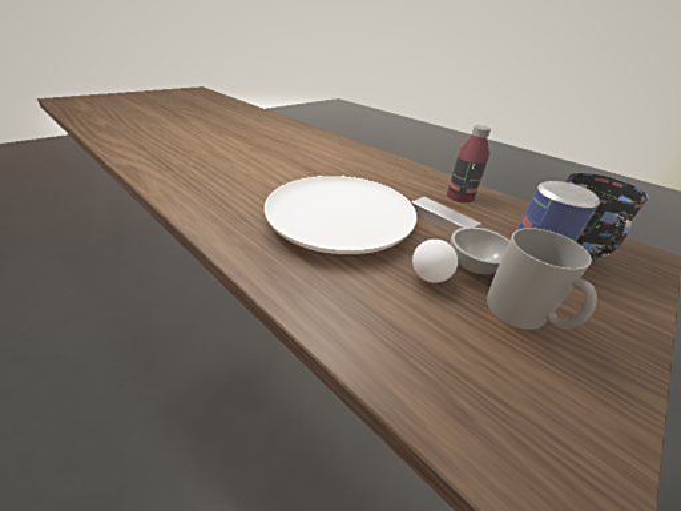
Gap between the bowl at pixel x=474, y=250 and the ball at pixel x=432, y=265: 1.0 centimeters
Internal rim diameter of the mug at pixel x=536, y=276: 7.4 centimeters
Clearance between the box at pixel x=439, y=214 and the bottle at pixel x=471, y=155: 7.9 centimeters
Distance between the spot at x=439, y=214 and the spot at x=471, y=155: 13.9 centimeters
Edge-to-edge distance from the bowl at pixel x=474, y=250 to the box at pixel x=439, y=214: 2.0 centimeters
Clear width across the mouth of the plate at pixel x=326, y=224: 24.4 centimeters
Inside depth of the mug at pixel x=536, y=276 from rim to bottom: 9.0 centimeters
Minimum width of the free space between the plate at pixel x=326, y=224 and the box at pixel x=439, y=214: 1.2 centimeters
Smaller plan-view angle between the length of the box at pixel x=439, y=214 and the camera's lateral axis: 49°
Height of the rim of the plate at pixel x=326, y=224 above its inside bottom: 2.5 centimeters
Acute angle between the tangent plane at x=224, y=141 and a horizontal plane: 0°
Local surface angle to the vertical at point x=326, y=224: 90°
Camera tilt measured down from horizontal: 37°
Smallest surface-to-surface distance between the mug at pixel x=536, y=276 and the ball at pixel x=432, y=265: 4.5 centimeters
